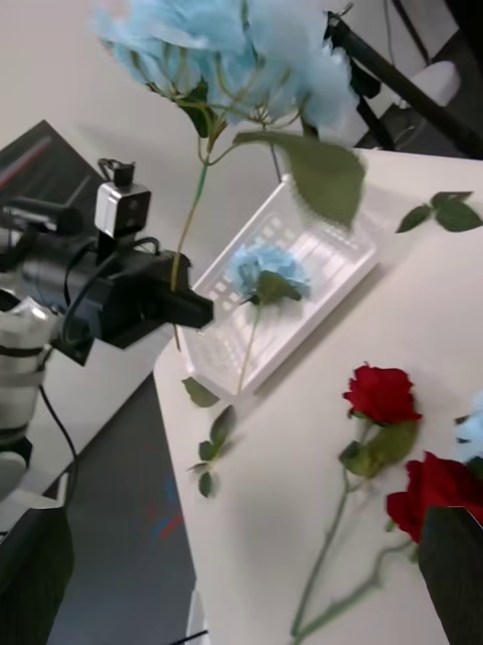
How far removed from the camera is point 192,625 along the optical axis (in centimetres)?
133.7

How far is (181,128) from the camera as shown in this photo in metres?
2.063

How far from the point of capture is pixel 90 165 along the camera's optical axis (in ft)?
6.343

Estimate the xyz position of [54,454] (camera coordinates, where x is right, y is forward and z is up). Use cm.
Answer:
(-130.1, 281.6, -93.2)

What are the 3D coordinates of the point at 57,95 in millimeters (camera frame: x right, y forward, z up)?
(-843, 1848, 1080)

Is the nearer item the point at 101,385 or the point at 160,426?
the point at 160,426

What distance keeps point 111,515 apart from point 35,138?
1932 mm

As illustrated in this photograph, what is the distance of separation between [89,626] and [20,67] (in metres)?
2.577

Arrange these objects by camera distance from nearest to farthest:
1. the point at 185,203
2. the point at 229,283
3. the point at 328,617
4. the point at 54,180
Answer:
the point at 328,617
the point at 229,283
the point at 54,180
the point at 185,203

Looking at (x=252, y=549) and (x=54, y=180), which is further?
(x=54, y=180)

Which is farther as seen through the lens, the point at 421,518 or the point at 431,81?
the point at 431,81

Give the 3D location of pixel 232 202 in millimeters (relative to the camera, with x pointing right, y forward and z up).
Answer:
(-21, 2307, 710)

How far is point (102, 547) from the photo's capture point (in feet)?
6.828

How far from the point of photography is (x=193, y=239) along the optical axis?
2.353 m

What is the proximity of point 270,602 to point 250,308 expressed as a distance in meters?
0.510

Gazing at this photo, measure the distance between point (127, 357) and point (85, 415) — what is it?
546 millimetres

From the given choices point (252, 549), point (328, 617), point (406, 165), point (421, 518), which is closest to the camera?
point (421, 518)

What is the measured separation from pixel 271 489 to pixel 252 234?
0.486 m

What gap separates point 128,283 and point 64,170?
67.22 inches

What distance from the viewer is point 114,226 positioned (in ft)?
1.110

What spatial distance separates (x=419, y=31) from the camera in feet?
6.952

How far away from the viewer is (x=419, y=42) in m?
2.147

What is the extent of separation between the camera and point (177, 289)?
1.145ft
